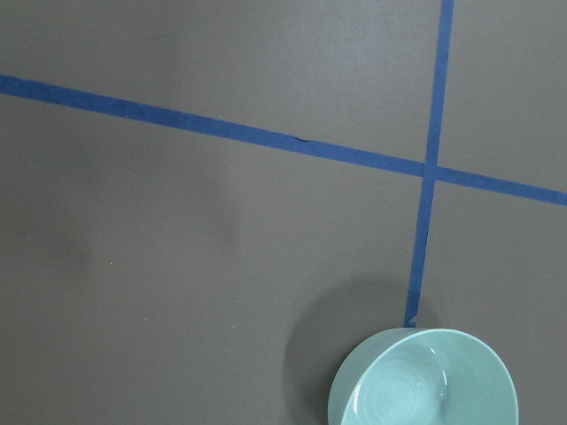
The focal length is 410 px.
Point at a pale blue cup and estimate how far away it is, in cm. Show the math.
Pixel: (408, 376)
Opposite edges: (336, 376), (509, 376)
Apparent size = 509 - 336 = 173 px
Real size: about 10.6 cm
Depth = focal length * real size / apparent size = 410 * 10.6 / 173 = 25.1 cm
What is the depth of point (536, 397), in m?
0.31
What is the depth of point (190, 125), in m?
0.24
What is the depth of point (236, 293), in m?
0.25
